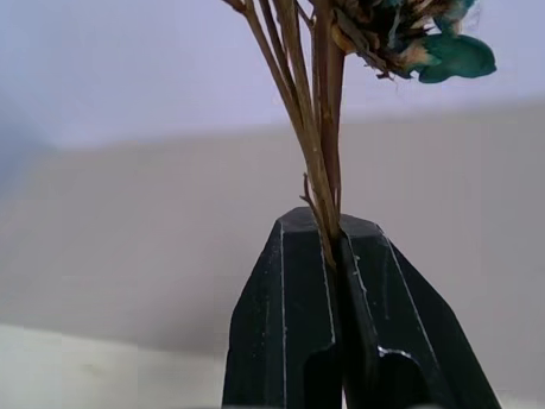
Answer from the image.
(1) What's the range from the camera to the point at column 334, row 213, in inches? Reply in plain English.
Solution: Approximately 3.3 in.
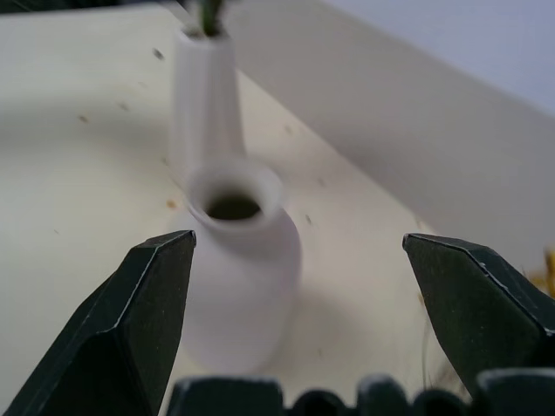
(2) What's the range from the camera to the point at column 510, row 344, in inches? Reply in plain English.
Solution: Approximately 2.5 in.
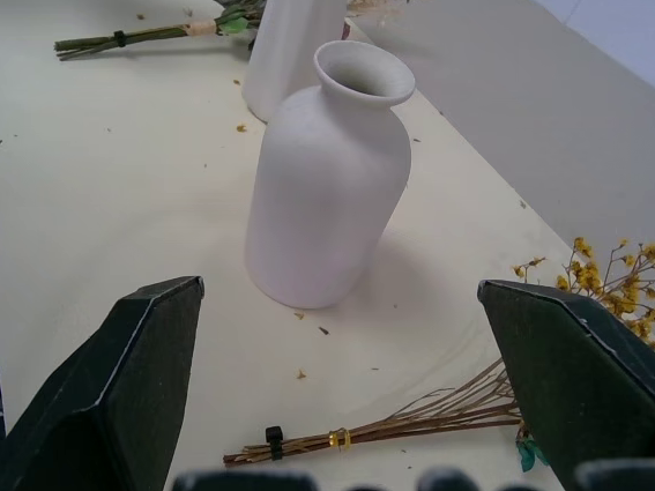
(3) What's the range from the camera to the point at column 319, row 280, in inches? Reply in plain English.
Solution: Approximately 9.9 in.
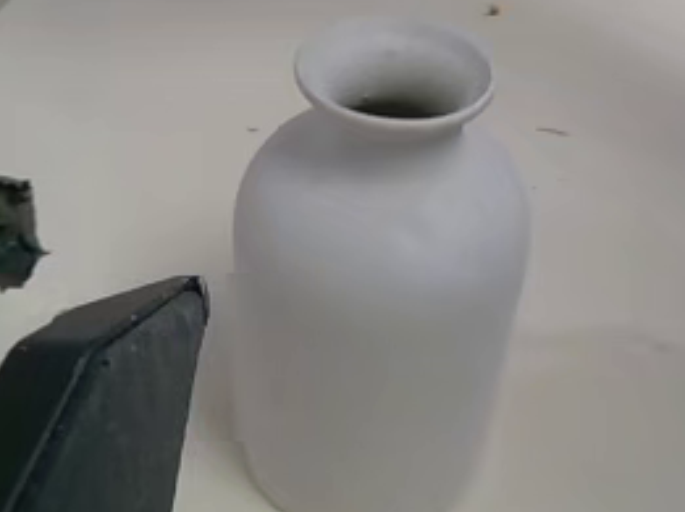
(4) What's the range from the camera to the point at column 410, row 479, in inches? Reply in plain English.
Solution: Approximately 11.1 in.
